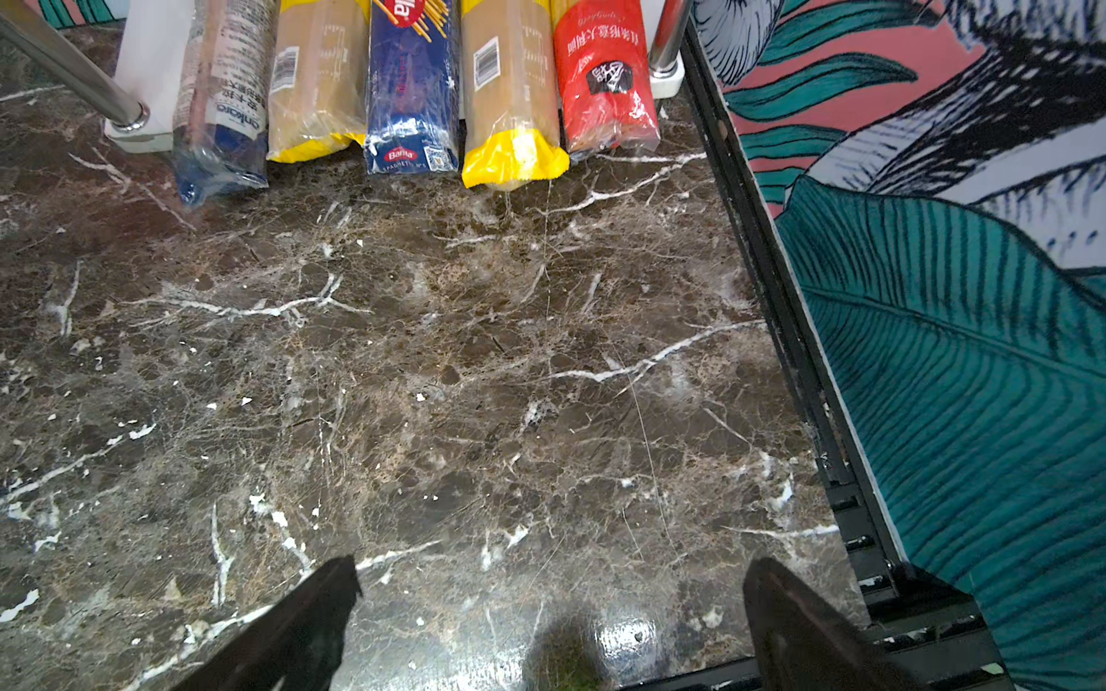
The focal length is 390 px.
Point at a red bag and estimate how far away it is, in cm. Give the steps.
Pixel: (601, 27)
Opposite edges: (559, 82), (648, 70)
Apparent size = √((648 - 559)² + (82 - 70)²) = 90 px
Real size ≈ 7.1 cm
Depth = focal length × real size / apparent size = 390 × 7.1 / 90 = 30.8 cm
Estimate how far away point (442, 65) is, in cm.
30.4
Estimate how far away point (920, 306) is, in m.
0.290
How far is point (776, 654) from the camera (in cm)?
7.9
